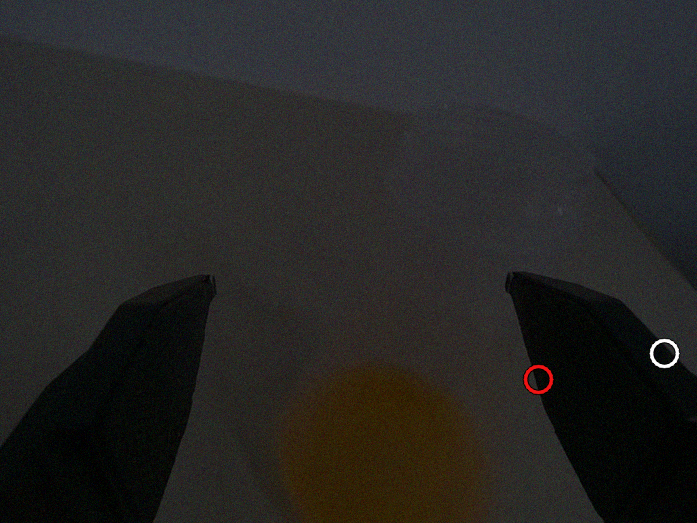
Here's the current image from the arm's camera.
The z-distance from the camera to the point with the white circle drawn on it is 2.4 inches.
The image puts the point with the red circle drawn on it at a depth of 3.4 inches.
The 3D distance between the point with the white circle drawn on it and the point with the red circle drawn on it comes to 1.1 inches.
